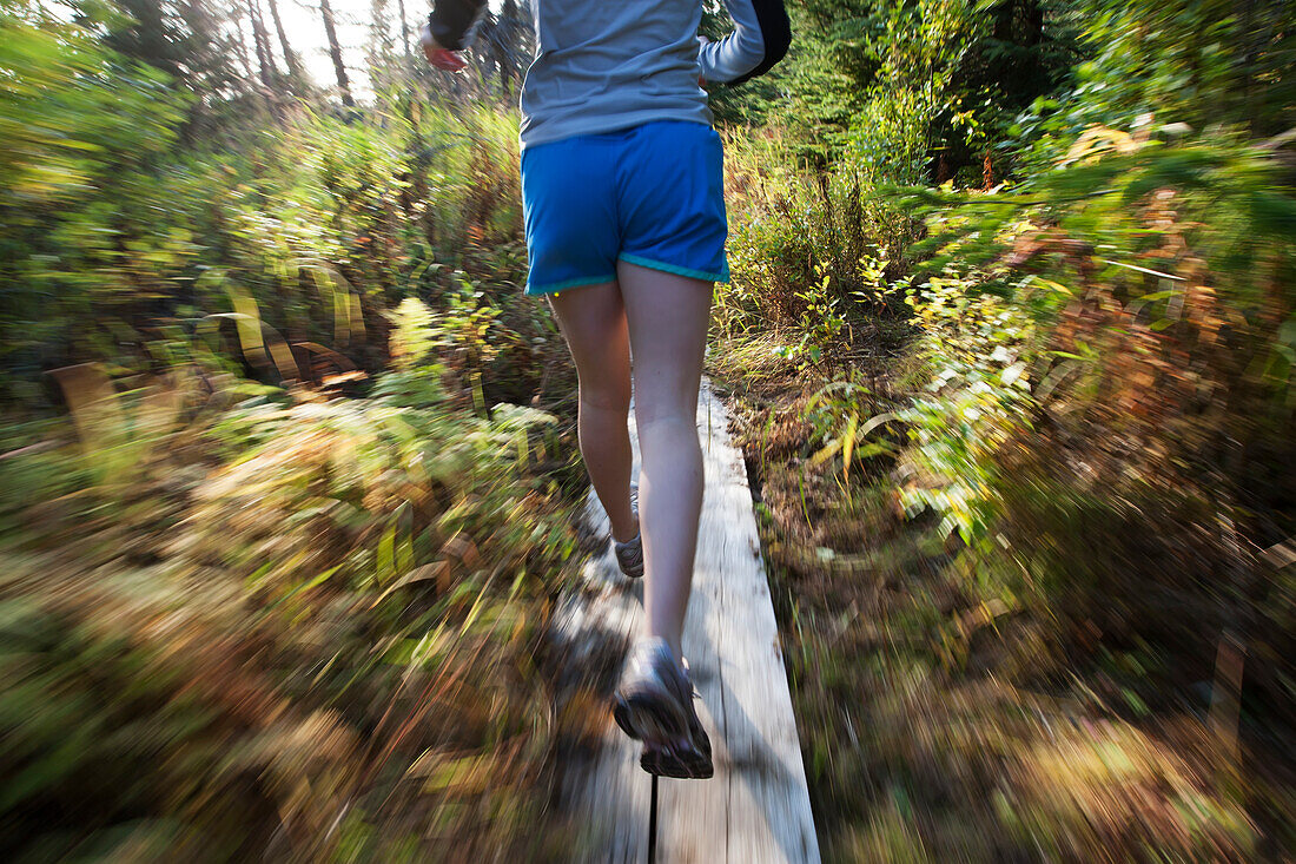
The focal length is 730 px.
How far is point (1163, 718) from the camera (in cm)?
132.1
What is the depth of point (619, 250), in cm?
140.5
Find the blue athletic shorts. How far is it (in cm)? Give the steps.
Location: (623, 204)
Edge pixels: (528, 222), (722, 185)
Size in pixels = √((722 - 528)² + (222 - 185)²) = 197 px
Real size ≈ 36.7 cm
Distance = focal length × real size / size in pixels = 730 × 36.7 / 197 = 136.0 cm
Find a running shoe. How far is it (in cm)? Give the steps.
Location: (662, 713)
Edge pixels: (637, 645), (686, 777)
Size in pixels = √((686 - 637)² + (777 - 645)²) = 141 px
Real size ≈ 22.8 cm
Distance = focal length × real size / size in pixels = 730 × 22.8 / 141 = 118.0 cm
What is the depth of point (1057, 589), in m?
1.526
